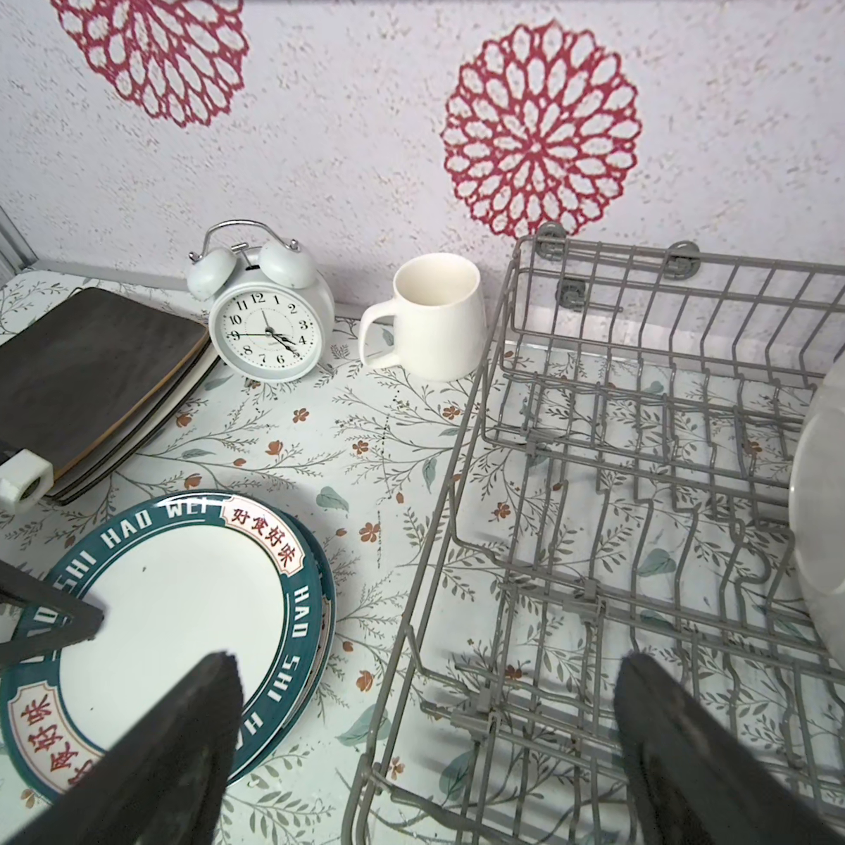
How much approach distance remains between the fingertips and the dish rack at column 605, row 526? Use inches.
The dish rack at column 605, row 526: 9.2 inches.
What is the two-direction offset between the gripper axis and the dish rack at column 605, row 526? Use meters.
You'd move 0.136 meters to the right and 0.151 meters down.
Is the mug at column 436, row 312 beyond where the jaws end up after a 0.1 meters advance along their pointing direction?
yes
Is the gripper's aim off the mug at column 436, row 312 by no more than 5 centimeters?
yes
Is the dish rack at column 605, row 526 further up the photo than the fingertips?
Yes.
